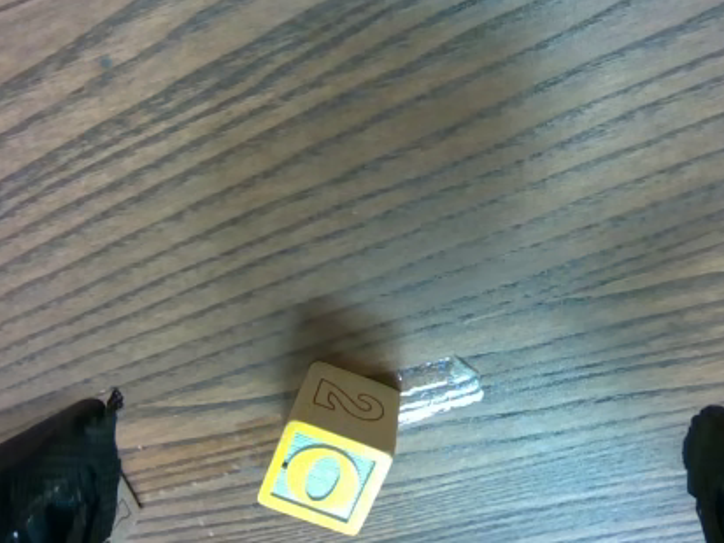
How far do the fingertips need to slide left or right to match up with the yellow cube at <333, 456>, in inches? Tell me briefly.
Close to 0.9 in left.
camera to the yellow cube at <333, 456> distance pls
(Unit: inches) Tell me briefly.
Somewhere near 5.9 in.
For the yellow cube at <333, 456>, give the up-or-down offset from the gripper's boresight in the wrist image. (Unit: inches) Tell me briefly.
Jog 1.8 in down.
